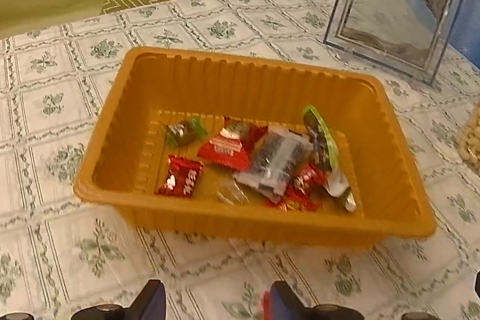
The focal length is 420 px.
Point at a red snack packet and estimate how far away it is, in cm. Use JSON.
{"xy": [229, 148], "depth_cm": 37.6}
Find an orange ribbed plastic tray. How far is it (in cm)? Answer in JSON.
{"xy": [159, 88], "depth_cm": 42.7}
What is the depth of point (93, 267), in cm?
30.9
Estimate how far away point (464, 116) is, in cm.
51.9
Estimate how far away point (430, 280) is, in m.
0.327
